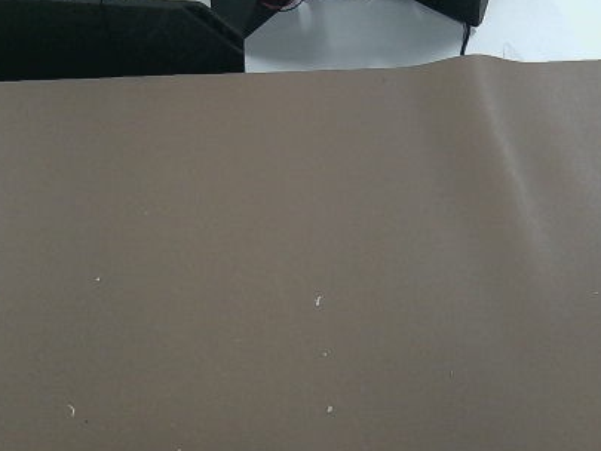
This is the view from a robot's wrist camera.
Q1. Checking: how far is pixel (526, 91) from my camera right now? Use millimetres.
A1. Estimated at 555mm.

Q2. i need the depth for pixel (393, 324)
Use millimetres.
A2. It's about 452mm away.

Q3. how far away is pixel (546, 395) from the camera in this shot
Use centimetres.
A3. Depth: 43.2cm.

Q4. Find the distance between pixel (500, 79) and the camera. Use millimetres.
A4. It's roughly 557mm from the lens.

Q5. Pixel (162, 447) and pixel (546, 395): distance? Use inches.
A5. I get 9.3in.

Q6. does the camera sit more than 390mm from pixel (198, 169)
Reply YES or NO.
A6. YES

